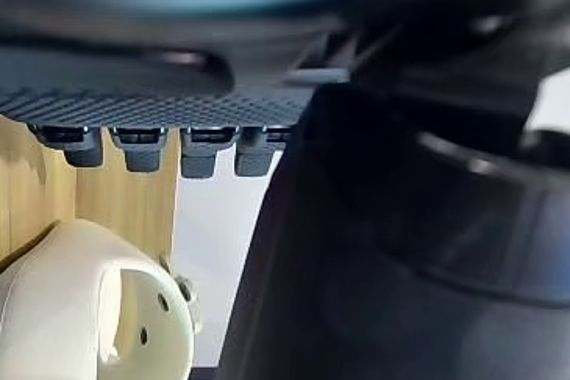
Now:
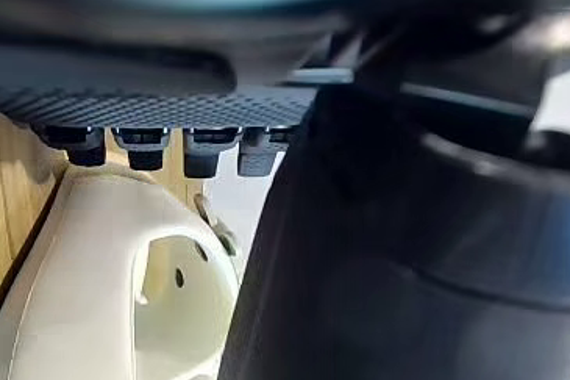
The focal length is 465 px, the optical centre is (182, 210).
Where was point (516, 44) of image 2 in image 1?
moved
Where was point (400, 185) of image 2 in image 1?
on the gripper
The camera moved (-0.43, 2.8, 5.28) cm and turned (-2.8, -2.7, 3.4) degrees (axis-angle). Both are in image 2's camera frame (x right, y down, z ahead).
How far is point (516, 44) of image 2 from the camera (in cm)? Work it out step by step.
Same point in image 1: it moved, so can't triangulate
Depth by eye ≈ 4.8 cm
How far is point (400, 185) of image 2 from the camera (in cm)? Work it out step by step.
Same point in image 1: it moves with the camera, so can't triangulate
Depth by eye ≈ 4.9 cm
